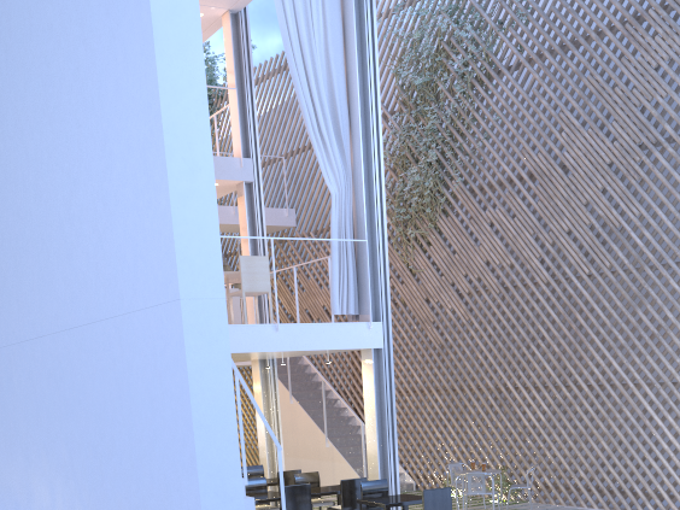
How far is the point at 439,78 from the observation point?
9.15m

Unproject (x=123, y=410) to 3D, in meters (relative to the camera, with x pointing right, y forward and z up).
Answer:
(-1.06, 4.97, -0.73)

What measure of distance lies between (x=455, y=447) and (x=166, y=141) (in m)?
5.14

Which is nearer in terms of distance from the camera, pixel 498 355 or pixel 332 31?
pixel 332 31

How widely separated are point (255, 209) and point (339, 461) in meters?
2.31

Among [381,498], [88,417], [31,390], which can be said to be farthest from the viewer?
[31,390]

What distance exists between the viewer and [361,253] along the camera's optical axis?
684 centimetres

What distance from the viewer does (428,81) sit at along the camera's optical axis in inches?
362

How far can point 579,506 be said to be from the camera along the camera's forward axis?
7.49 metres

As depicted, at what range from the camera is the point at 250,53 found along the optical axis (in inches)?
341

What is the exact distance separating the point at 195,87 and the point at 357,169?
2.64m

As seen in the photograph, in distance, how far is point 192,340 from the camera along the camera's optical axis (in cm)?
417

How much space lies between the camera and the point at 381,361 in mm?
6755

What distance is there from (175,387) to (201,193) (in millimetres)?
756

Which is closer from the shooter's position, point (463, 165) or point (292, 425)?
point (463, 165)

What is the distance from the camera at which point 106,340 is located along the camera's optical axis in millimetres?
5131

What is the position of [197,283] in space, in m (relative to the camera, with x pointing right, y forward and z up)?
(-0.57, 4.21, -0.12)

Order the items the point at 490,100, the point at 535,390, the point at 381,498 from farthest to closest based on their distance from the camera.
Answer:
the point at 490,100 > the point at 535,390 > the point at 381,498

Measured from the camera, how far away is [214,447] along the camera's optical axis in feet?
13.6

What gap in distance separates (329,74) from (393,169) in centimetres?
273

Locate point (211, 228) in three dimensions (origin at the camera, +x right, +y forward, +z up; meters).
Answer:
(-0.50, 4.27, 0.08)

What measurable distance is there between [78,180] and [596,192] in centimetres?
378

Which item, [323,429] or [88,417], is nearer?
[88,417]
